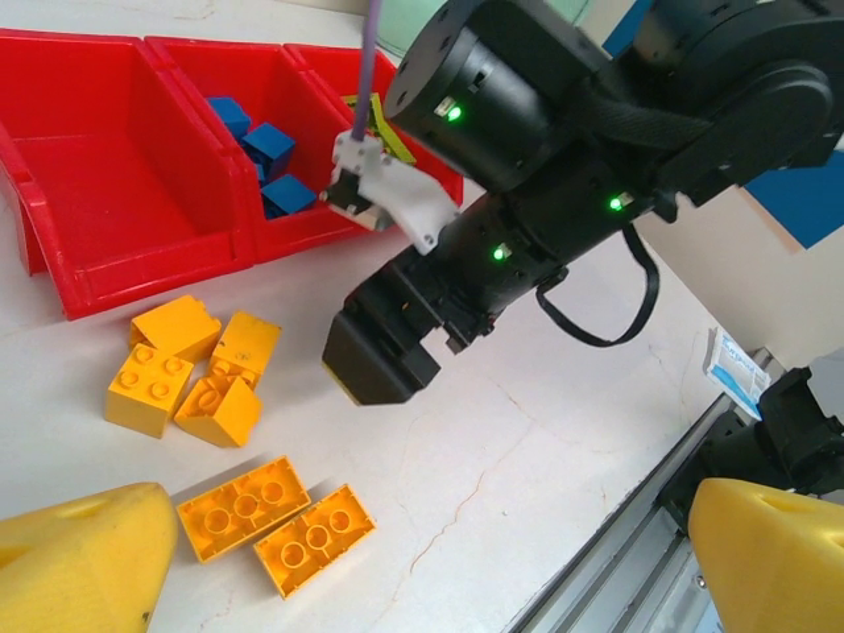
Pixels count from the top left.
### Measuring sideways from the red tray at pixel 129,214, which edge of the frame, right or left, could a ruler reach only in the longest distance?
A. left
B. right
B.

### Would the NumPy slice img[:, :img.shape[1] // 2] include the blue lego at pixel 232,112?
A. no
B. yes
B.

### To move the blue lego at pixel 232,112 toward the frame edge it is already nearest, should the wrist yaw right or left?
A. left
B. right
B.

